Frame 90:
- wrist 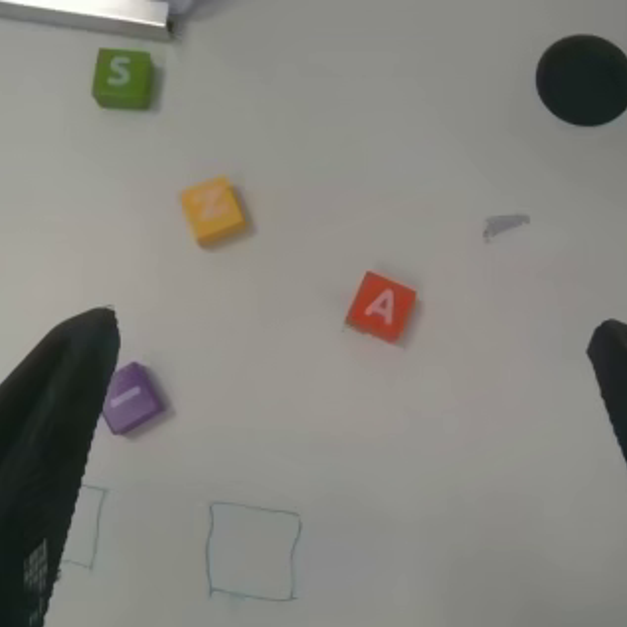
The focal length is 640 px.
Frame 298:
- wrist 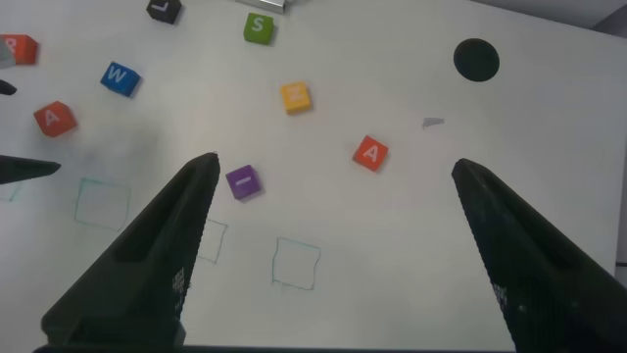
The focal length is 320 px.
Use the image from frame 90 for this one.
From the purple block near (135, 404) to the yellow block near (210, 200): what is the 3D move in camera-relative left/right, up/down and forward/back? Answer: right by 3.8cm / up by 11.3cm / forward by 1.4cm
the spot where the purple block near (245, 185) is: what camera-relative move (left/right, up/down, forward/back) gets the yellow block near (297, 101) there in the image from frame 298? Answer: left by 5.6cm / down by 9.7cm / back by 1.6cm
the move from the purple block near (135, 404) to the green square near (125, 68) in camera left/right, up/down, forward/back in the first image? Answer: left by 1.3cm / up by 19.4cm / forward by 2.5cm
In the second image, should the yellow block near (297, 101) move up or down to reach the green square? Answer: up
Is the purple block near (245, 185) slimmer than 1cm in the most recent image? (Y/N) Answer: N
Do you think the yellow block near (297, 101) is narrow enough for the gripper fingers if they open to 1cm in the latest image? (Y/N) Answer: N
